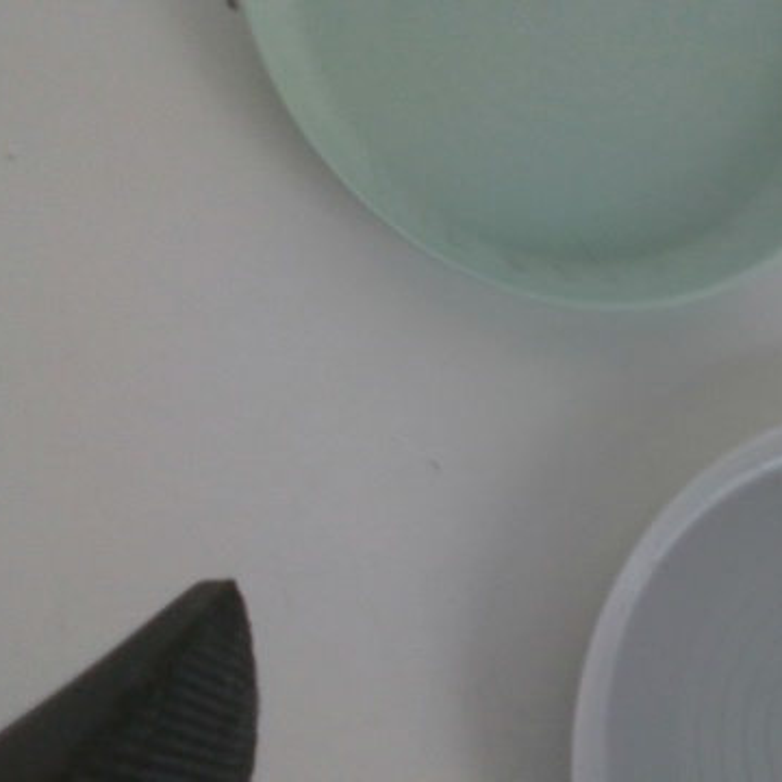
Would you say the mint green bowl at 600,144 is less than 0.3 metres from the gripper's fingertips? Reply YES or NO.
YES.
